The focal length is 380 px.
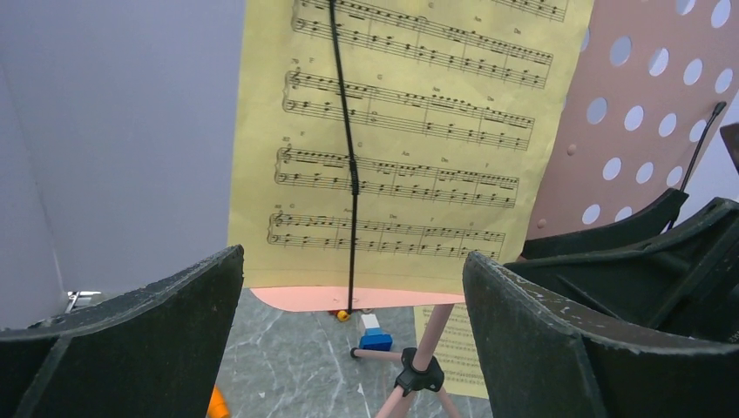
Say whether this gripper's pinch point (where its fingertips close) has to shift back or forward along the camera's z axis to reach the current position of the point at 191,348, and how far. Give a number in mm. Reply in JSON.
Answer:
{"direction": "back", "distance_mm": 44}

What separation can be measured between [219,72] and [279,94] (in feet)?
1.63

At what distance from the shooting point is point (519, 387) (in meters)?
0.09

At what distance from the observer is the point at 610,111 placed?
0.946ft

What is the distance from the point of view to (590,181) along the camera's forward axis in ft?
1.03

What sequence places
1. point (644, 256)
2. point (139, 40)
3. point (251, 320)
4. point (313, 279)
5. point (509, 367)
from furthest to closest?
point (251, 320), point (139, 40), point (313, 279), point (644, 256), point (509, 367)

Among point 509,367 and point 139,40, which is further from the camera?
point 139,40

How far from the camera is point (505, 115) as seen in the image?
0.25 meters

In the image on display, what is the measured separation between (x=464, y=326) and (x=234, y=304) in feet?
2.76

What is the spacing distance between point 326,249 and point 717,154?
84.7 centimetres

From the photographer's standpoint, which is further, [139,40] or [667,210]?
[139,40]

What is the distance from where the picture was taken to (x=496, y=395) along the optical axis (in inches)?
4.31

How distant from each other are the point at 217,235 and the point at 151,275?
0.17 meters

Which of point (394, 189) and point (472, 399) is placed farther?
point (472, 399)

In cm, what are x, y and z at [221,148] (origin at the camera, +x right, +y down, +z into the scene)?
(-27.0, -11.6, 69.1)

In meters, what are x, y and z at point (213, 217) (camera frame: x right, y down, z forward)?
(-0.313, 0.012, 0.761)

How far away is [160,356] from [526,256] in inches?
11.44

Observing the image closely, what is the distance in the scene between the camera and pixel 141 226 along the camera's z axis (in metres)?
0.73

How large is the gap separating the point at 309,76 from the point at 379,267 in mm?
133

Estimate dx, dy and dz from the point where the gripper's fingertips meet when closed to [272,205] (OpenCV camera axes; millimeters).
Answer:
(-51, -21, 75)

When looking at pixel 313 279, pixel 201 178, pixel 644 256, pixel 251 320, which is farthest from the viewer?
pixel 251 320

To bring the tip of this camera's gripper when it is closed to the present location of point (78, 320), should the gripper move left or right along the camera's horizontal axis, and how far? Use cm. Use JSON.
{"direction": "left", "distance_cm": 5.4}

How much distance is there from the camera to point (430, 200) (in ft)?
0.82

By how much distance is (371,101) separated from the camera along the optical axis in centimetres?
21.8

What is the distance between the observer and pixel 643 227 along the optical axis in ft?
0.91

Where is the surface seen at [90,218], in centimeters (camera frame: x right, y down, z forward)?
(-52.0, 1.2, 69.6)

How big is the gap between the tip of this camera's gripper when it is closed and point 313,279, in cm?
11.2
